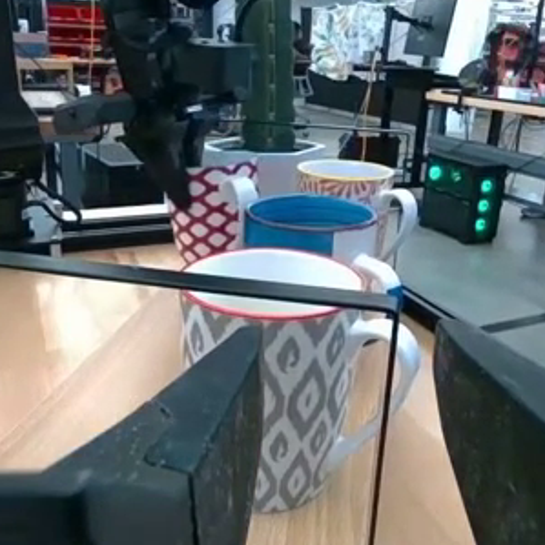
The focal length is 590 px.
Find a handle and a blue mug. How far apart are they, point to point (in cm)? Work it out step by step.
Handle: at (369, 330), depth ~ 25.4 cm
Blue mug: at (279, 230), depth ~ 35.7 cm
Gap across the image ~ 6.2 cm
Depth gap = 35.7 - 25.4 = 10.3 cm
Straight-line distance = sqrt(gap across the image**2 + depth gap**2) = sqrt(6.2**2 + 10.3**2) = 12.0 cm
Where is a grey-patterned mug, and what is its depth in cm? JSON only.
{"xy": [316, 336], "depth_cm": 23.7}
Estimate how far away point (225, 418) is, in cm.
7.4
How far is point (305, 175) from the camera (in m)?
0.486
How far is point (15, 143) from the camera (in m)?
0.641
